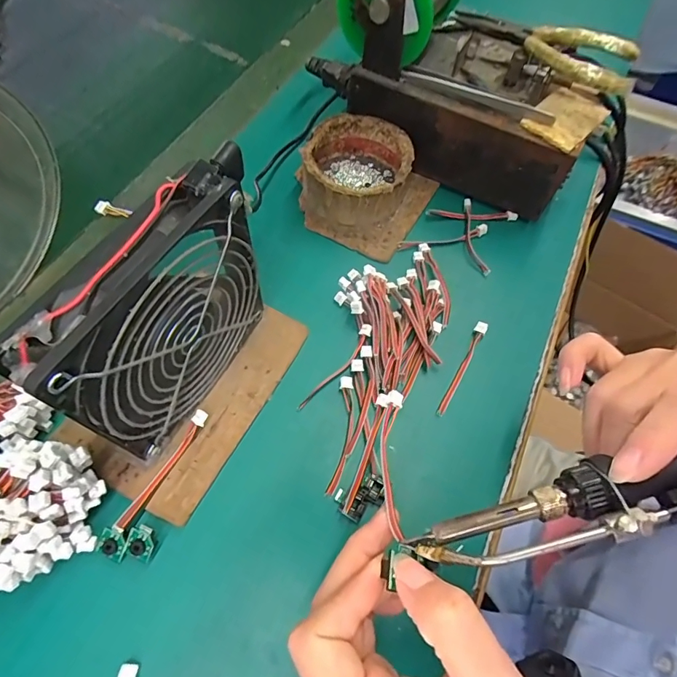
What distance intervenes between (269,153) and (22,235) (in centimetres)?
20.6

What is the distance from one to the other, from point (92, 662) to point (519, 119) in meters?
0.418

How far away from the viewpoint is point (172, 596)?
223 millimetres

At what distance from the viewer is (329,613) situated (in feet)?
0.495

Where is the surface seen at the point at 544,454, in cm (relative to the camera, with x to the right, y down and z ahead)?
(20.3, 11.5, 42.1)

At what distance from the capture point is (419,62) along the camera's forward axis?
1.077ft

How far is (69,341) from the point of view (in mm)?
154

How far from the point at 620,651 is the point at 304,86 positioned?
1.598 ft

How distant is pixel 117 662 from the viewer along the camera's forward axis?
0.215 meters

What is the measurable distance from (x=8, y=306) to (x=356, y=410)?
0.249 metres

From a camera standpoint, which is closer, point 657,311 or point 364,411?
point 364,411

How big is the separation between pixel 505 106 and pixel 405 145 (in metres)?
0.074

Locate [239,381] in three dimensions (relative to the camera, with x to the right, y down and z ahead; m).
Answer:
(-0.064, 0.028, 0.276)

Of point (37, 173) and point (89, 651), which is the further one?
point (37, 173)

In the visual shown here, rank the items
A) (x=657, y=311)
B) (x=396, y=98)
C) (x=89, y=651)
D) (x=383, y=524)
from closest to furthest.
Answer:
1. (x=383, y=524)
2. (x=89, y=651)
3. (x=396, y=98)
4. (x=657, y=311)

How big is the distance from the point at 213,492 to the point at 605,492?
0.640 ft

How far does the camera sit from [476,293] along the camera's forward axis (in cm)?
32.3

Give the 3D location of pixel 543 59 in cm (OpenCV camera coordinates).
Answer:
(14.4, -19.6, 30.0)

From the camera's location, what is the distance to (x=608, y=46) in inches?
12.00

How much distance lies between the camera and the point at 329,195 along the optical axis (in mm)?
316

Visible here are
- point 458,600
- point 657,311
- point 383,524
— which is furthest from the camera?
point 657,311

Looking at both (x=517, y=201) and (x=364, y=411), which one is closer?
(x=364, y=411)

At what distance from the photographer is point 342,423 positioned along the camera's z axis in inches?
11.02
